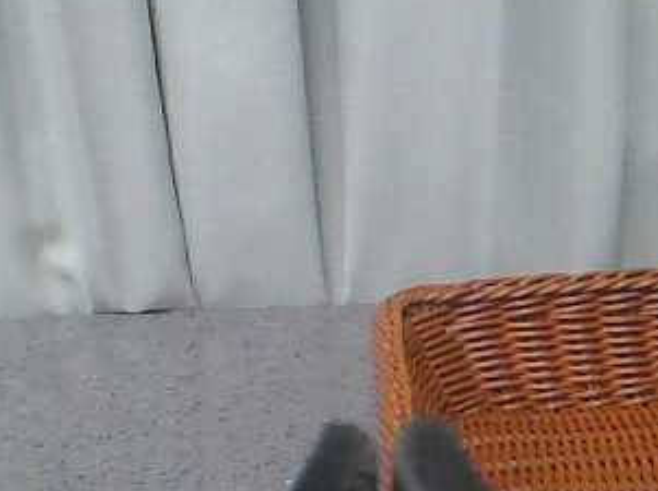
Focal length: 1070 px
Can you tell how far the point at (33,483) is from the camera (cm)? No need to be exact. Tell me briefly.
The camera is 51 cm from the point at (33,483).

In this picture, how far from the camera is the point at (138,369) (cm)? No need to be exact. Tell me briefly.
The point at (138,369) sits about 61 cm away.

What is the depth value of the point at (269,66) (cm)? No need to be exact. Tell me briefly.
The depth is 61 cm.

Range to the point at (217,476) (cm)? No need to be exact. Tell me briefly.
It's 50 cm away.

Tell me how far into the scene the point at (184,33) sits, measured from the camera. (Unit: cm) No need to be exact. Tell me briefly.
The depth is 61 cm.

How much distance separates the camera from the point at (149,64) (cm)? No need to be exact. Tell me briefly.
Roughly 62 cm.

What's the as-the-crow-flies distance from the point at (33,483) to the point at (38,396) (cm)? No need to be exact. Tell me briefly.
Roughly 9 cm.

What is the distance between the camera and the point at (38,396) (cm)? No need to be exact. Tell me briefly.
Looks like 59 cm.

